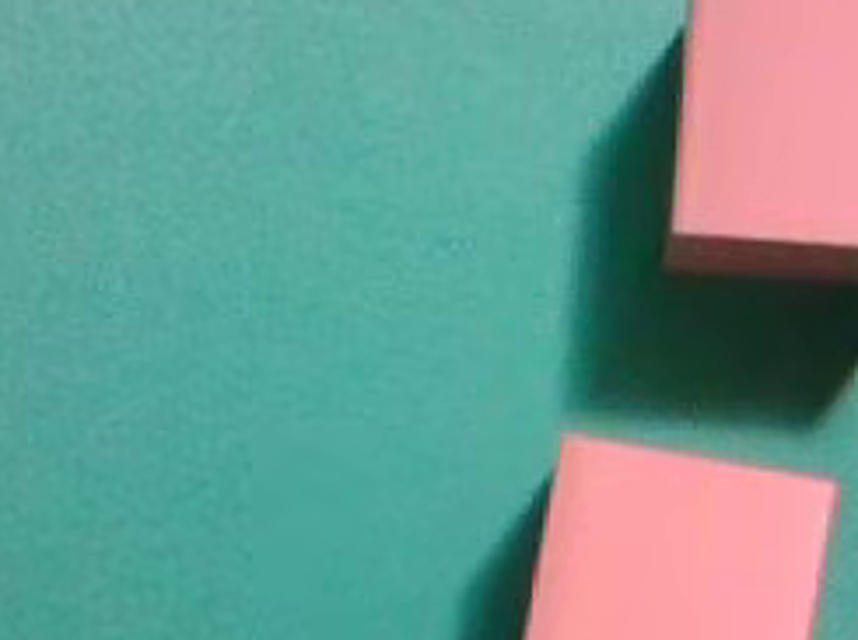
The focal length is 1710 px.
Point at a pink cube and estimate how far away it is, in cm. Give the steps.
Pixel: (674, 596)
Opposite edges: (538, 576), (811, 626)
Span in pixels = √((811 − 538)² + (626 − 576)²) = 278 px
Real span ≈ 3.0 cm
Depth = focal length × real span ÷ span in pixels = 1710 × 3.0 ÷ 278 = 18.5 cm
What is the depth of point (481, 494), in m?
0.214
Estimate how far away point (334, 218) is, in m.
0.215
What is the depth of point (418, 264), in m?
0.215
